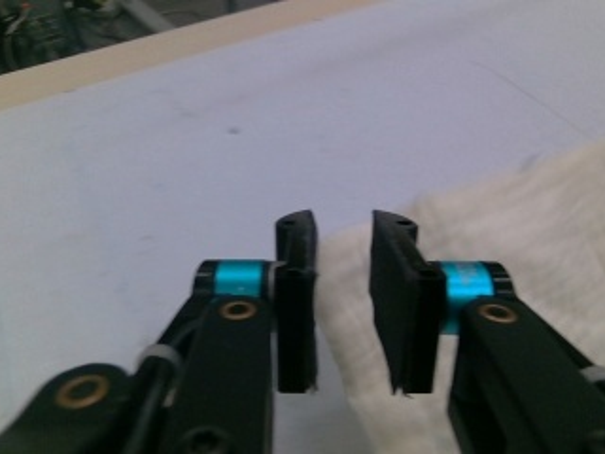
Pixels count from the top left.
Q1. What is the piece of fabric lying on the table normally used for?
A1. Fabric like that is normally used for wiping or drying things.

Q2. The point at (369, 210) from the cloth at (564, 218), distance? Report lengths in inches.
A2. 4.2 inches

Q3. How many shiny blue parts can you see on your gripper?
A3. Two blue parts.

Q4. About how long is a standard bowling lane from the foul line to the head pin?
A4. It is about 18 metres, or 60 feet, long.

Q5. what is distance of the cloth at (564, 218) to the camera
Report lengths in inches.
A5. 8.7 inches

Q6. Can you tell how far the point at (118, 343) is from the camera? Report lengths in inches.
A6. 6.9 inches

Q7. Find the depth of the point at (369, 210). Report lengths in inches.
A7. 8.7 inches

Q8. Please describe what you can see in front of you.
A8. My black gripper fingers are held over a pale table, with a cream-coloured cloth lying beneath them and to the right. The table has a light wooden-looking edge, and beyond it there is a dark, cluttered area in the top left corner.

